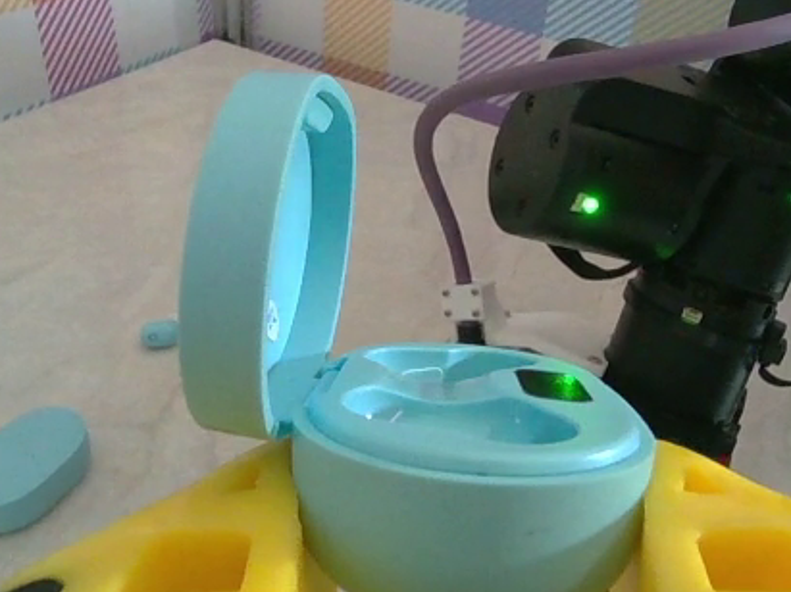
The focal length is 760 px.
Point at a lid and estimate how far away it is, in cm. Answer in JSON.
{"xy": [268, 241], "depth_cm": 7.1}
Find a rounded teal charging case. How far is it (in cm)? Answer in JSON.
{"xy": [472, 477], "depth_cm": 6.7}
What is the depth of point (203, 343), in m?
0.072
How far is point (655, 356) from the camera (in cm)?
29.2
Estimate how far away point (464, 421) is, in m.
0.080
